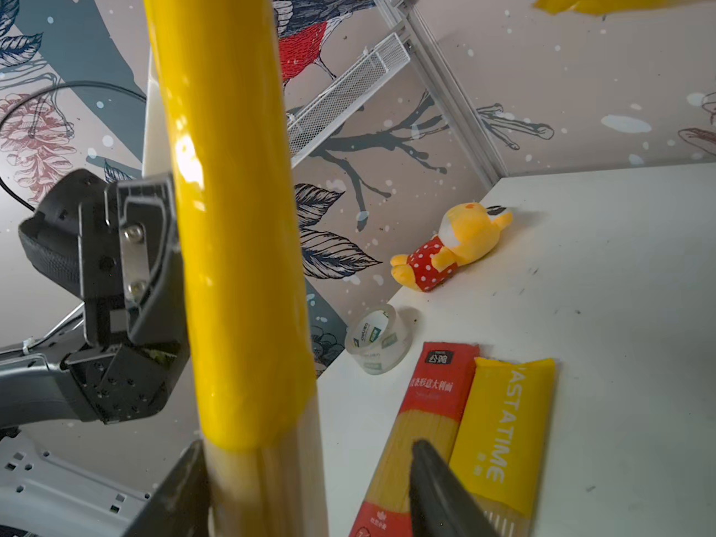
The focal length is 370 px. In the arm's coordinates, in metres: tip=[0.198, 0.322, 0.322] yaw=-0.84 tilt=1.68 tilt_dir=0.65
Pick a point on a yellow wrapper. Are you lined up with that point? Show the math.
Yellow wrapper: at (496, 461)
Spot straight below the gripper: below the image
Gap right in the image ≈ 0.017 m
Gap up in the image ≈ 0.196 m
Image right, in the arm's axes = (cos(yaw), sin(yaw)) = (cos(-0.84), sin(-0.84)) = (0.667, -0.745)
Image up, in the arm's axes = (-sin(yaw), cos(yaw)) = (0.745, 0.667)
Move = gap right · image right + gap up · image up = 0.017 · (0.667, -0.745) + 0.196 · (0.745, 0.667) = (0.157, 0.118) m
Target = tip + move = (0.198, 0.322) + (0.157, 0.118) = (0.355, 0.440) m
Distance to move = √(0.157² + 0.118²) = 0.196 m
Lined up (within 0.02 m)? 0.196 ≥ 0.02, so no
